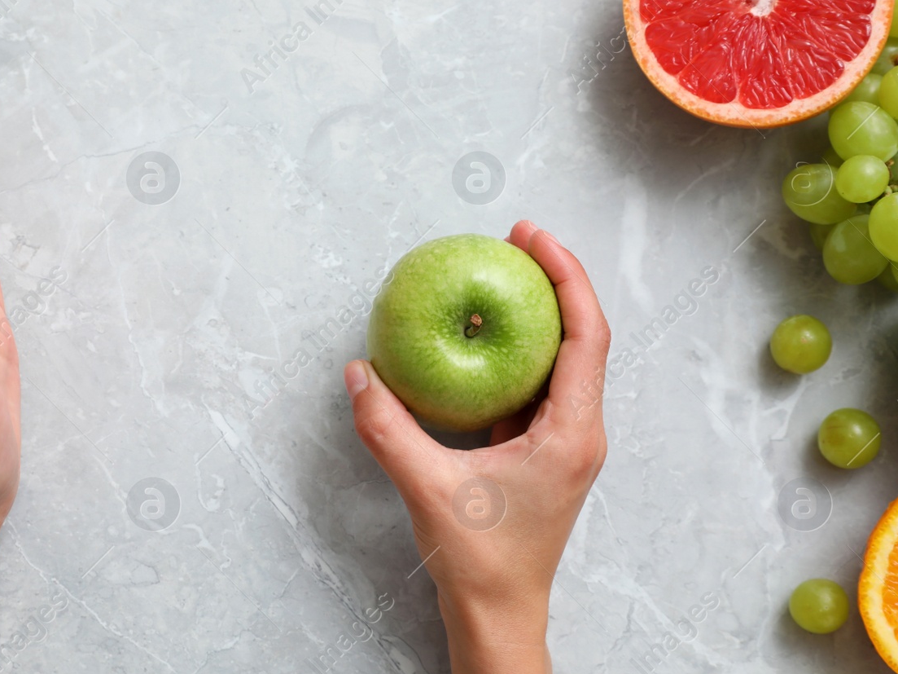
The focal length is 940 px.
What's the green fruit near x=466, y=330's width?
Close to 7.6 cm.
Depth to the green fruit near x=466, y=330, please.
The camera is 37.2 cm from the green fruit near x=466, y=330.
